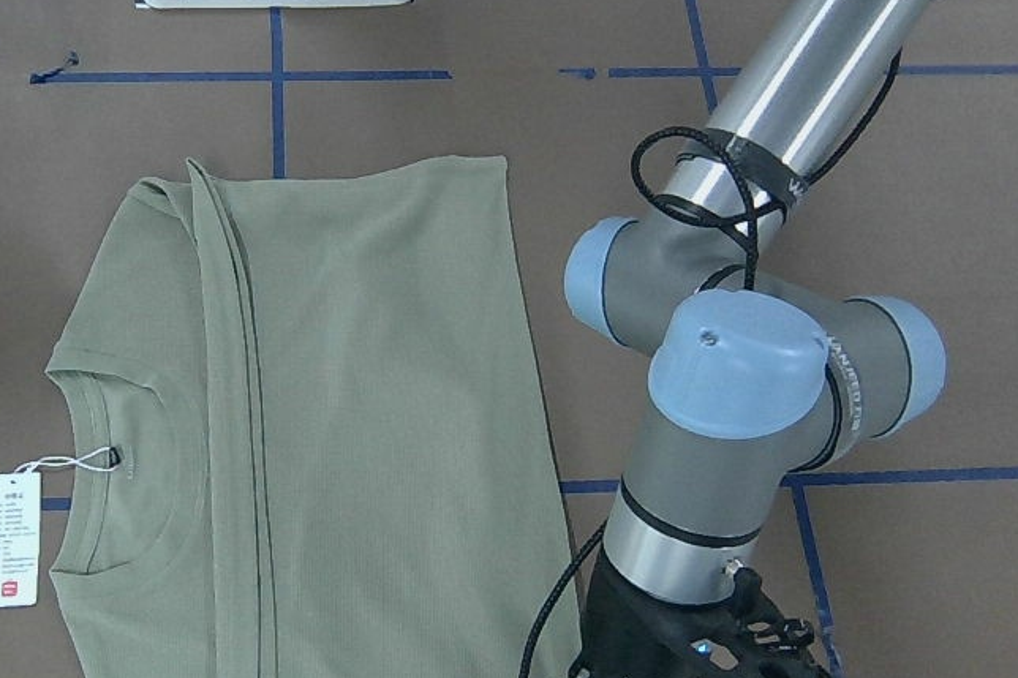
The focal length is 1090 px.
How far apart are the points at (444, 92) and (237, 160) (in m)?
0.203
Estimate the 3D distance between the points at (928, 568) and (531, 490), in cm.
31.1
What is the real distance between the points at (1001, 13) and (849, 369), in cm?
73.4
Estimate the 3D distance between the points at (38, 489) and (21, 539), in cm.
3.9
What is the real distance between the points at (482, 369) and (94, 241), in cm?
34.2
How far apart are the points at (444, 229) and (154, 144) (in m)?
0.269
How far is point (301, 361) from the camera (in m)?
0.867
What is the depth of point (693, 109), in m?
1.007
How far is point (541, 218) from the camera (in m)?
0.951
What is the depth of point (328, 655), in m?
0.771
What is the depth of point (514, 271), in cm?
91.5
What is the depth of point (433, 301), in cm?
89.1
